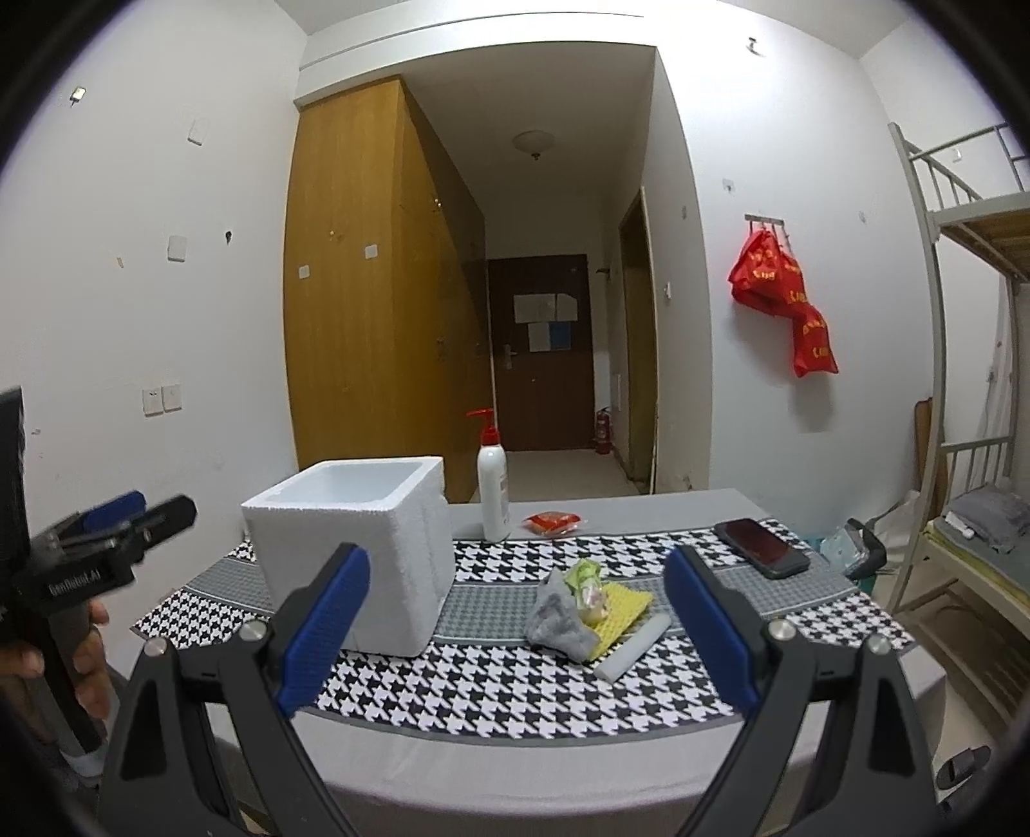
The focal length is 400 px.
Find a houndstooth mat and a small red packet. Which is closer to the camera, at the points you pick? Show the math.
Houndstooth mat: pixel (503, 702), depth ≈ 28.1 cm
Small red packet: pixel (554, 522), depth ≈ 60.0 cm
Compare the depths: 28.1 < 60.0
Closer: houndstooth mat
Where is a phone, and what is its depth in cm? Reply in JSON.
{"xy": [760, 548], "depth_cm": 45.6}
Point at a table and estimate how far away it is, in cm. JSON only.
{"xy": [676, 509], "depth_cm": 65.4}
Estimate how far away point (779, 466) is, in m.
1.419
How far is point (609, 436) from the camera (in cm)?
400.6
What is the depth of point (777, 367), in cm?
133.8
